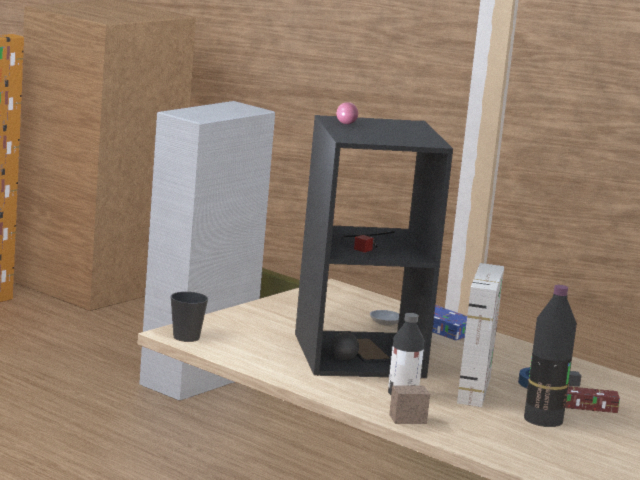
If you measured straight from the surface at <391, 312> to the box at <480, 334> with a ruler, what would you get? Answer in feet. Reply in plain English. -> Around 2.0 ft, point to point.
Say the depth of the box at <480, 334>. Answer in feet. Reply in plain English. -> That's 12.5 ft.
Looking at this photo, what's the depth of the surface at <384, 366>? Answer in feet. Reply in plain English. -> I'd estimate 13.2 ft.
